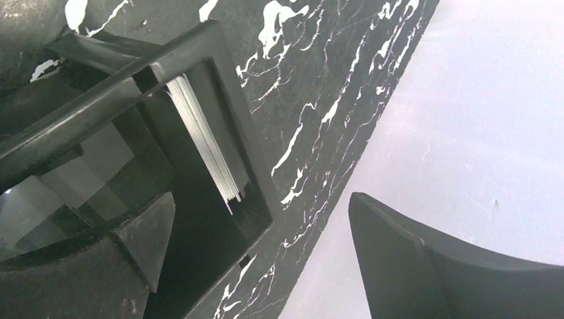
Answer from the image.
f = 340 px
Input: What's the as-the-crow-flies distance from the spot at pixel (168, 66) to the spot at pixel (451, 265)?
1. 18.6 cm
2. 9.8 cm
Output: 2
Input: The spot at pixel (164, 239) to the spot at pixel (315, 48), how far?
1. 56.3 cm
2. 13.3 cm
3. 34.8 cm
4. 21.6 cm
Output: 4
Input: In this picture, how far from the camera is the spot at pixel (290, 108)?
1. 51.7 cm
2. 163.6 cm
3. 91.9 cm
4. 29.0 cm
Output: 4
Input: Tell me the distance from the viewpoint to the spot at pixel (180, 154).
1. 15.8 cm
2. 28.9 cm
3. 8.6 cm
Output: 1
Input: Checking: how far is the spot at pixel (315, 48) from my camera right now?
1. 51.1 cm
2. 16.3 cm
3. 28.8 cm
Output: 3
